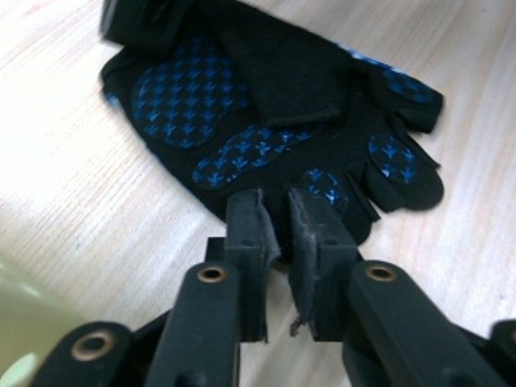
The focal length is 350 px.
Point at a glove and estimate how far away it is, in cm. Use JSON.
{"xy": [265, 110], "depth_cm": 10.6}
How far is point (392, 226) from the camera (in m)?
0.102
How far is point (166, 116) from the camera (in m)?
0.117
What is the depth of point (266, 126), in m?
0.108
